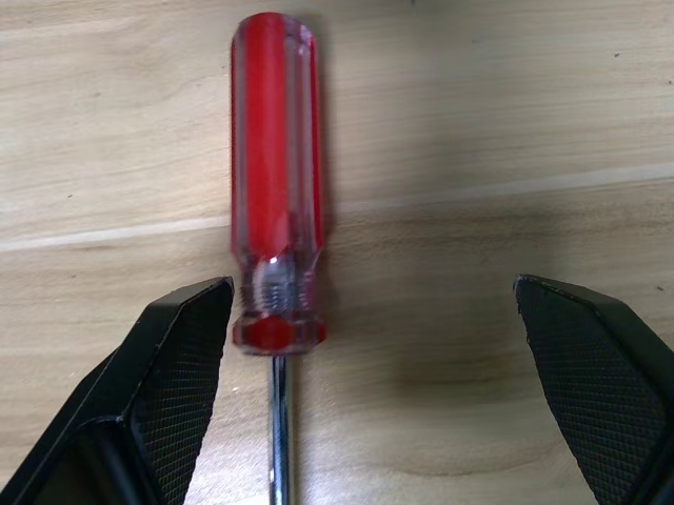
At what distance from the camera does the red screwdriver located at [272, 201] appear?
106 millimeters

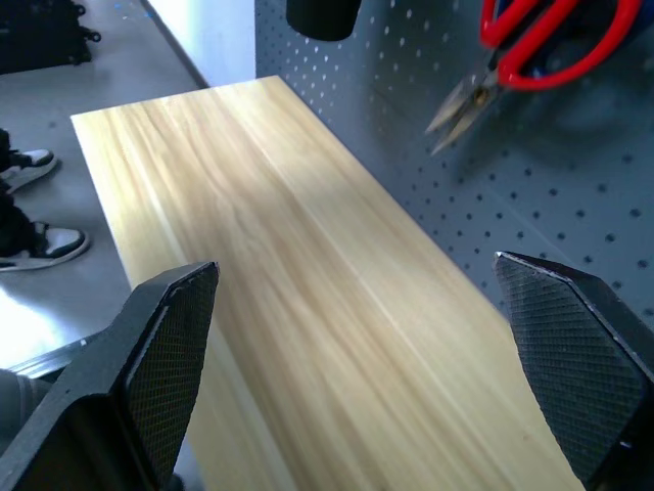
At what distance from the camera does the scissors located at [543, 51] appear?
235 millimeters

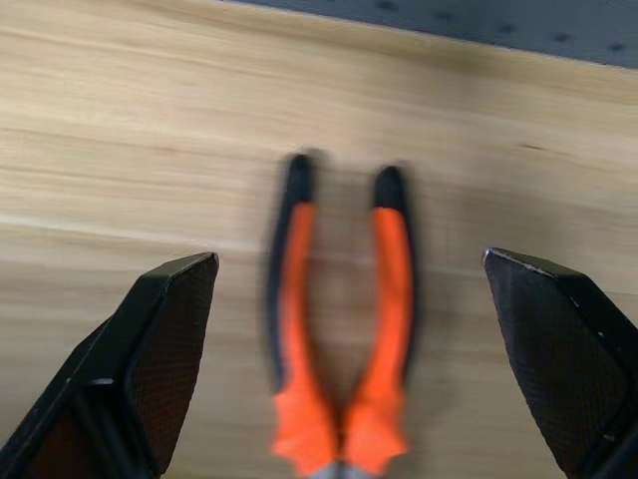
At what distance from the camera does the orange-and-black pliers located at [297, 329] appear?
134 millimeters

